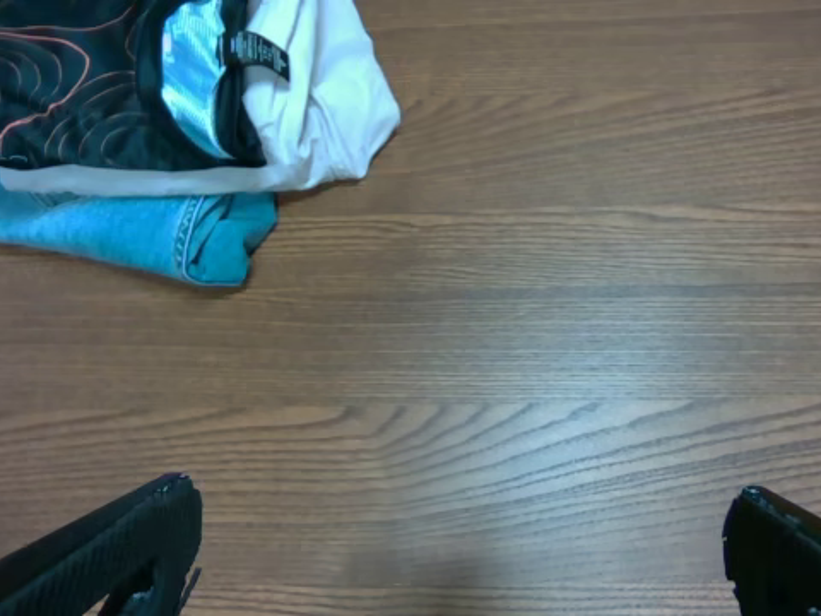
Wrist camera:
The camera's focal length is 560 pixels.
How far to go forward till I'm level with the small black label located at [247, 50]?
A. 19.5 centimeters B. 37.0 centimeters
B
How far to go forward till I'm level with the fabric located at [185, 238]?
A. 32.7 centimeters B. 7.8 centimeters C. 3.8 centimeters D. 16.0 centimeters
A
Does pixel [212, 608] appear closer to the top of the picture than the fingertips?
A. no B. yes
A
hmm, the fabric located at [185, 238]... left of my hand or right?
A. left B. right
A
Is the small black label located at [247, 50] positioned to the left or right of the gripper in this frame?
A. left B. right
A
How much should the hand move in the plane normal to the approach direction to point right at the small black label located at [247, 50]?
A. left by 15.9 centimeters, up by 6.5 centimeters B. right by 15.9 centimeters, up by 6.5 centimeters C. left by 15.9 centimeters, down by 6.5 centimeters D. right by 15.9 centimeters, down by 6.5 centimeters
A
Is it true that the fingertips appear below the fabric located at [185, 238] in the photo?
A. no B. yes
B
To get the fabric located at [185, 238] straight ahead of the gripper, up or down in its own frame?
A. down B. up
A
